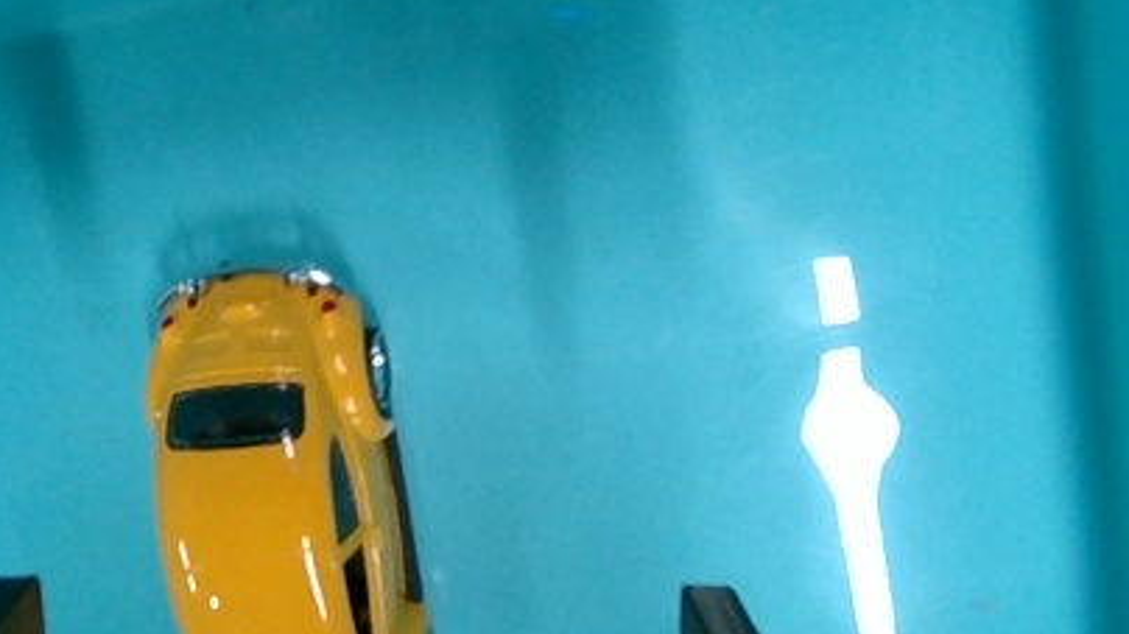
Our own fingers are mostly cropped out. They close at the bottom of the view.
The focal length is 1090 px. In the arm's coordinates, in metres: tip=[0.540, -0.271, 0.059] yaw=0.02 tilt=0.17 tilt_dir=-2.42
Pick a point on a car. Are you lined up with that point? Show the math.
Car: at (289, 515)
Where the gripper would land: (428, 431)
Offset right in the picture: about -0.020 m
Offset up in the picture: about 0.000 m
Picture right, in the arm's axes = (cos(yaw), sin(yaw)) = (cos(0.02), sin(0.02)) = (1.000, 0.020)
Picture up, in the arm's axes = (-sin(yaw), cos(yaw)) = (-0.020, 1.000)
Move = offset right * picture right + offset up * picture up = -0.020 * (1.000, 0.020) + 0.000 * (-0.020, 1.000) = (-0.020, 0.000) m
Target = tip + move = (0.540, -0.271) + (-0.020, 0.000) = (0.520, -0.271) m
Distance to move = sqrt((-0.020)^2 + 0.000^2) = 0.02000 m
Lined up (within 0.02 m)? 0.02000 >= 0.02, so no
